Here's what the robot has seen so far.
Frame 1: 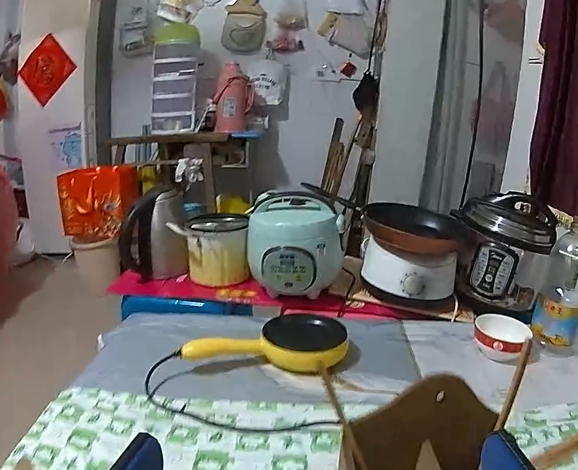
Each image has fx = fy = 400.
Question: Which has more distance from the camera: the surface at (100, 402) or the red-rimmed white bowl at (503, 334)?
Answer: the red-rimmed white bowl at (503, 334)

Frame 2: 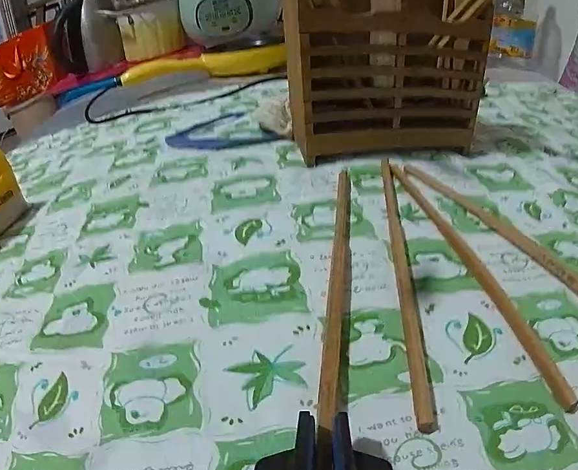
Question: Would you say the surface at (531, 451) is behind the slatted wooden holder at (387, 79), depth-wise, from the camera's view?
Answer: no

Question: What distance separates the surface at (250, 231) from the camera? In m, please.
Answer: 0.22 m

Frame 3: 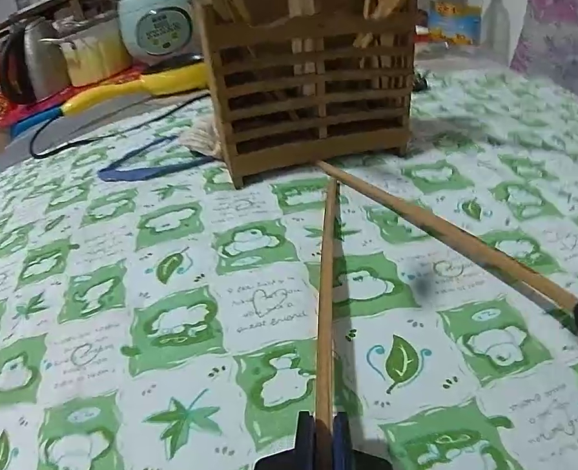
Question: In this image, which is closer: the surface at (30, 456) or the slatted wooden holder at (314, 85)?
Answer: the surface at (30, 456)

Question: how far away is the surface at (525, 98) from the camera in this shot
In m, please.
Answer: 0.45 m

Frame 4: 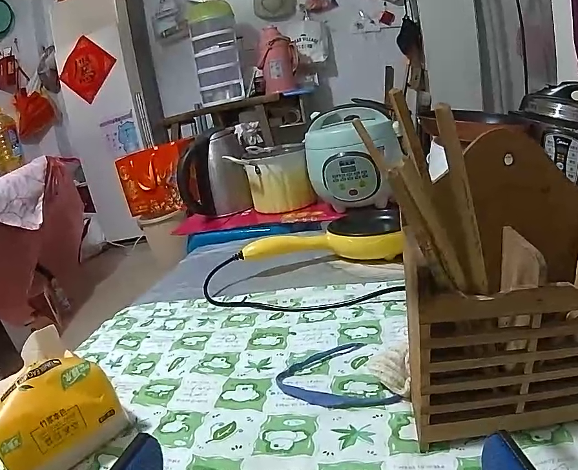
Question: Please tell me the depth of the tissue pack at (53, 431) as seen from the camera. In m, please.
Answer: 0.24 m

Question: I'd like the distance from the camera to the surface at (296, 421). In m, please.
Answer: 0.27 m

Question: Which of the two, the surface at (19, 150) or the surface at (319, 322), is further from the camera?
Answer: the surface at (19, 150)

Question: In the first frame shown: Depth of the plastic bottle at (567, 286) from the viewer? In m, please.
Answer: 0.66 m

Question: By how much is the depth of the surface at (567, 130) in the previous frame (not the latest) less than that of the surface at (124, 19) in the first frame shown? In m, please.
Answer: 1.69 m

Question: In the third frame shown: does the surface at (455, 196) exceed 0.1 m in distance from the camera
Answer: yes

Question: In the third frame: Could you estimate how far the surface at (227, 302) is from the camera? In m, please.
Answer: 0.19 m

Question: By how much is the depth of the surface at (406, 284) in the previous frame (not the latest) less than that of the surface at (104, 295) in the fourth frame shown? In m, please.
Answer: 1.65 m

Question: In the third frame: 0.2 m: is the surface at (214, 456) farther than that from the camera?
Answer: no

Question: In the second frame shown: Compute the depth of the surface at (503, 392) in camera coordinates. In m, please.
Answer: 0.13 m

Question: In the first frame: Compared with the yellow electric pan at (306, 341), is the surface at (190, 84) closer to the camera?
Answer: no

